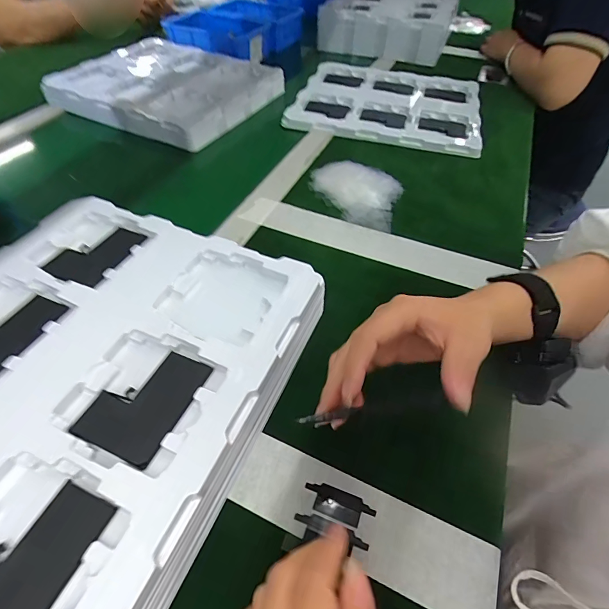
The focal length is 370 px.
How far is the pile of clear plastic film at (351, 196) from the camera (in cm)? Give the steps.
Edge pixels: (310, 175), (396, 202)
Actual size ≈ 12.1 cm
Apparent size = sqrt((396 - 310)^2 + (202 - 175)^2) = 90 px
Depth = focal length * actual size / apparent size = 370 * 12.1 / 90 = 49.7 cm
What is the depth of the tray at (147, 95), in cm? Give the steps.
Edge pixels: (41, 89), (284, 79)
Actual size ≈ 43.9 cm
Apparent size = sqrt((284 - 41)^2 + (89 - 79)^2) = 243 px
Depth = focal length * actual size / apparent size = 370 * 43.9 / 243 = 66.8 cm
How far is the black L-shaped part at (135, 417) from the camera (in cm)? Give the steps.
Edge pixels: (174, 352), (105, 451)
Actual size ≈ 8.3 cm
Apparent size = sqrt((174 - 105)^2 + (451 - 352)^2) = 121 px
Depth = focal length * actual size / apparent size = 370 * 8.3 / 121 = 25.4 cm
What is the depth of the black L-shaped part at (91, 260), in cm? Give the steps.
Edge pixels: (41, 267), (147, 236)
Actual size ≈ 10.4 cm
Apparent size = sqrt((147 - 41)^2 + (267 - 236)^2) = 110 px
Depth = focal length * actual size / apparent size = 370 * 10.4 / 110 = 35.0 cm
